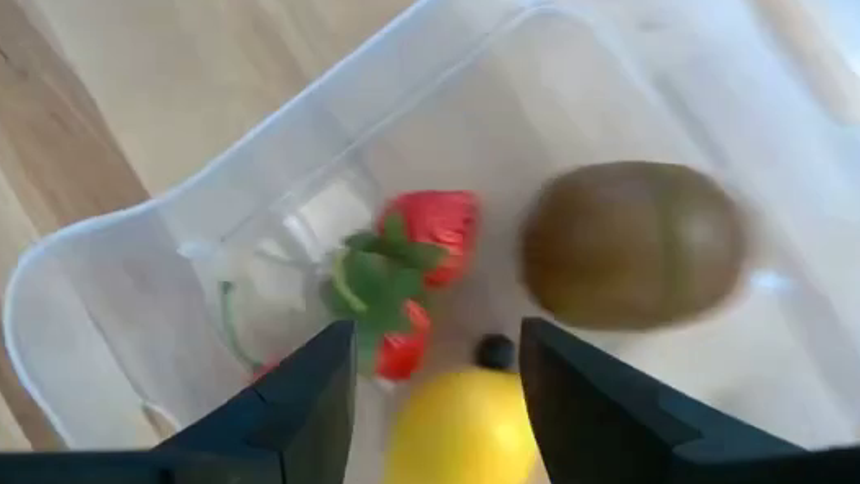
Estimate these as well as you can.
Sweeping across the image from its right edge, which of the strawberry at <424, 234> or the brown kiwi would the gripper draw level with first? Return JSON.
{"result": "the brown kiwi"}

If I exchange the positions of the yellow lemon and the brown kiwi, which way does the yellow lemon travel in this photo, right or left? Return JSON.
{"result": "right"}

